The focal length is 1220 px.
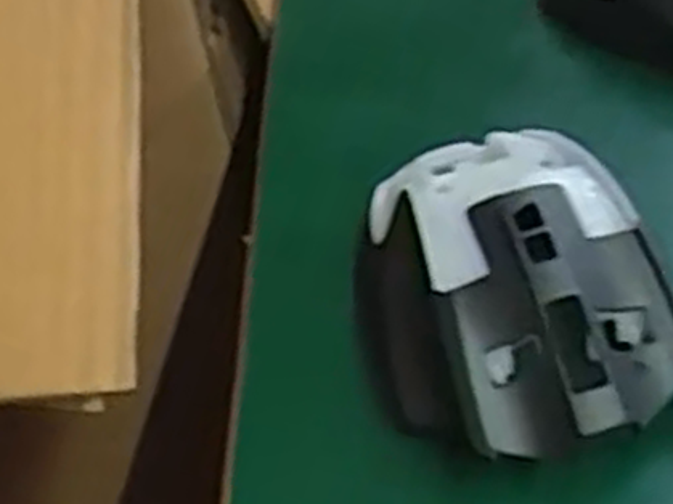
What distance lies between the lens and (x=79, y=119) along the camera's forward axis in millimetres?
362

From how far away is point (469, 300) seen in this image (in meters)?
0.286

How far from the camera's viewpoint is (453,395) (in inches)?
11.13

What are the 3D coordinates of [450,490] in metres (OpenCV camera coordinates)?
(0.027, 0.056, 0.285)

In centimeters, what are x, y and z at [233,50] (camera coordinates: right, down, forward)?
(-3.8, -7.6, 46.5)

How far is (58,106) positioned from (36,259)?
0.169 feet

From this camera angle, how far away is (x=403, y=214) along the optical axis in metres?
0.313

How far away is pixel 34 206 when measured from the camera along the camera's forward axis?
35.1 centimetres

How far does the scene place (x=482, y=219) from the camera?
29.6 cm

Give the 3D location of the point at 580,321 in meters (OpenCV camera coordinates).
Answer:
(0.057, 0.016, 0.280)

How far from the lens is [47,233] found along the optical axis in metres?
0.345

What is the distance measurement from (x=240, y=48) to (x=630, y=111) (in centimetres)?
15.7

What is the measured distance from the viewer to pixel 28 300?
337 millimetres

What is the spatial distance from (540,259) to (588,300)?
15 millimetres

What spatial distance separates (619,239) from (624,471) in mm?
56

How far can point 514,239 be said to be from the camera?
288 mm
